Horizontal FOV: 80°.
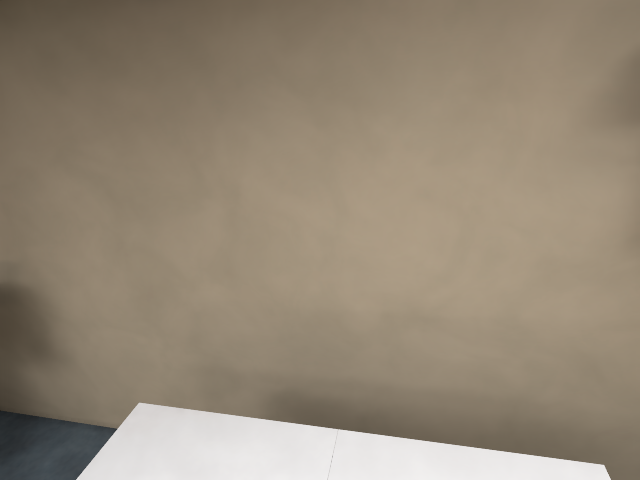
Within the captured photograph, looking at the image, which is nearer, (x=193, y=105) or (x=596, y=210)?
(x=596, y=210)

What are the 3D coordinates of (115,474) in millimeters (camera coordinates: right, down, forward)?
(-577, 662, 1084)

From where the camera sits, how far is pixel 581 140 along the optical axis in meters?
1.13

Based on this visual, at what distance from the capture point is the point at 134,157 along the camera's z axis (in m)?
1.50

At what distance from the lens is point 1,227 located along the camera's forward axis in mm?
1815

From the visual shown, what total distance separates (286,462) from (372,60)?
120.0cm

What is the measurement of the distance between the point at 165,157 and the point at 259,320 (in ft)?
2.55

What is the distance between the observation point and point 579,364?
1.43m

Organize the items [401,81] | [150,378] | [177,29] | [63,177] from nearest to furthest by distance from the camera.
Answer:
[401,81] < [177,29] < [63,177] < [150,378]

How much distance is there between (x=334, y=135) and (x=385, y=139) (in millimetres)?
170

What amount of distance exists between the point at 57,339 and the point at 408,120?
82.78 inches

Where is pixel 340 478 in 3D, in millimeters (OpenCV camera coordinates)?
(54, 632, 1018)

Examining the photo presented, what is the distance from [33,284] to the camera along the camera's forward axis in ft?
6.33

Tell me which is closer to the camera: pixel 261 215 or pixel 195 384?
pixel 261 215

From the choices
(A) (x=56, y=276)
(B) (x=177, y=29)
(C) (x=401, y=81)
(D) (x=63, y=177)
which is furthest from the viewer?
(A) (x=56, y=276)

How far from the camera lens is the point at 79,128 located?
4.917 ft

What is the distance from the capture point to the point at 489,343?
148.3 cm

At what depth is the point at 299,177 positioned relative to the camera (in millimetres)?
1379

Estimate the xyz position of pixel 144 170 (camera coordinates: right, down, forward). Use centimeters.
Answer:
(-69.1, -27.4, 151.1)

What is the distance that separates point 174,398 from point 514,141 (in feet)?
6.53

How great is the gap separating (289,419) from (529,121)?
1.66 meters

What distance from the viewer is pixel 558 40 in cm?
104.8

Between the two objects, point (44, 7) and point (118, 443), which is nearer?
point (118, 443)
